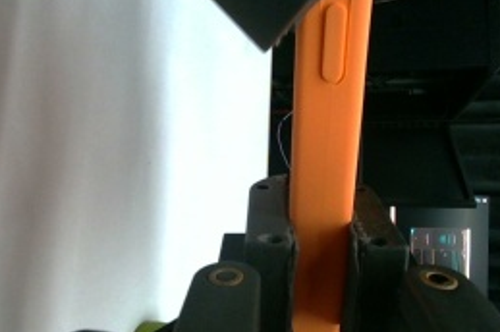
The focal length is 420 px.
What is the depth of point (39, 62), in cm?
13.3
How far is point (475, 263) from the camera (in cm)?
185.3
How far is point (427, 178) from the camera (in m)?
1.789
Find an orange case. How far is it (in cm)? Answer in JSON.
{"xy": [333, 29], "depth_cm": 7.2}
